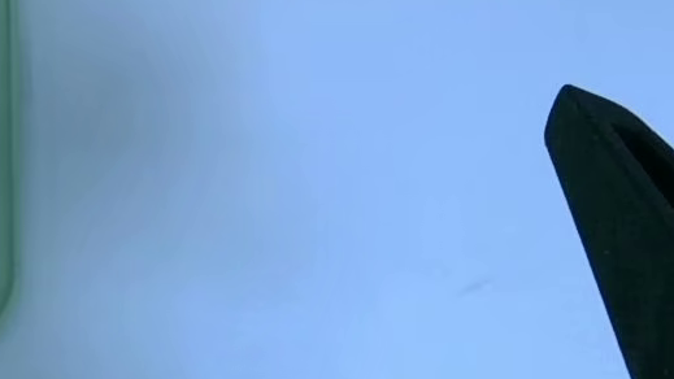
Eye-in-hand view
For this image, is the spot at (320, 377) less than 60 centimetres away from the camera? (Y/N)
Y

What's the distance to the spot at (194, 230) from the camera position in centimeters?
About 37.3 centimetres

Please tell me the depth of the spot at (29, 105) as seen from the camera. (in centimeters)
About 36.7 centimetres

